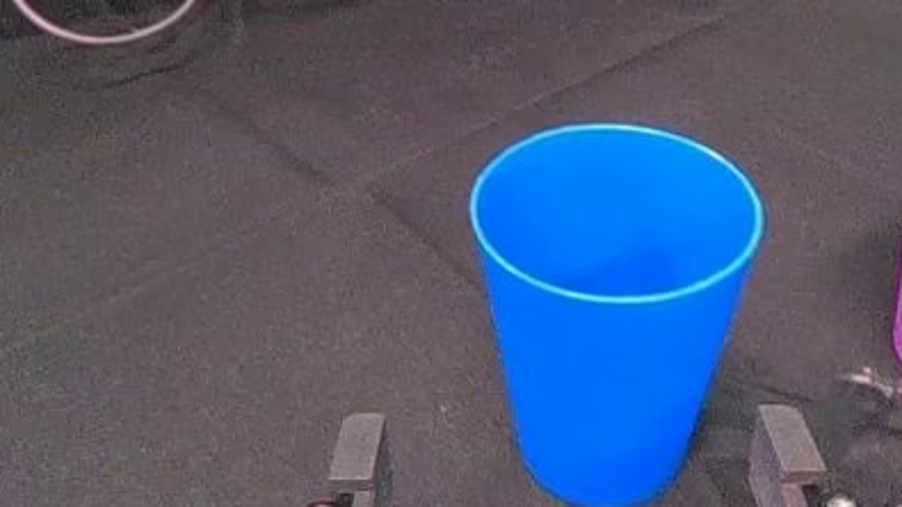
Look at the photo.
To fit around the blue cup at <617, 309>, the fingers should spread 56mm.
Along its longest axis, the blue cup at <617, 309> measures 92mm.
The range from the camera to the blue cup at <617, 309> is 174mm.
